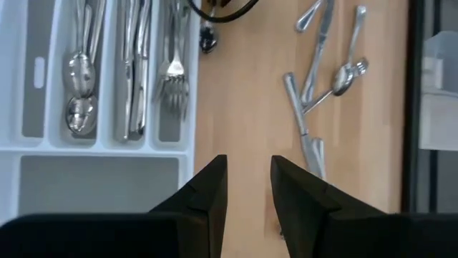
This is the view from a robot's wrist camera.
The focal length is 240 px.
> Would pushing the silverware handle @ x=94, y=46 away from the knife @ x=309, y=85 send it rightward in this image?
No
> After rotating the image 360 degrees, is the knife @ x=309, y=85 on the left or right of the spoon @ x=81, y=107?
Right
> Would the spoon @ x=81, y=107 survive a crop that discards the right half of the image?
Yes
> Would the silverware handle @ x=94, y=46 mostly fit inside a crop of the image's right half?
No
